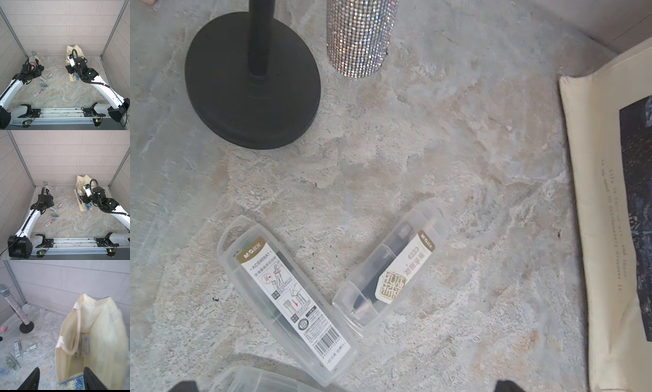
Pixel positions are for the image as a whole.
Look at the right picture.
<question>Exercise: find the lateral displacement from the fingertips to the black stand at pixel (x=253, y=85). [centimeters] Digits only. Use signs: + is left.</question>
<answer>7.9</answer>
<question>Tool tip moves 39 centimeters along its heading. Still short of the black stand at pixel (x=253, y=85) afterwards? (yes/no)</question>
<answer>no</answer>
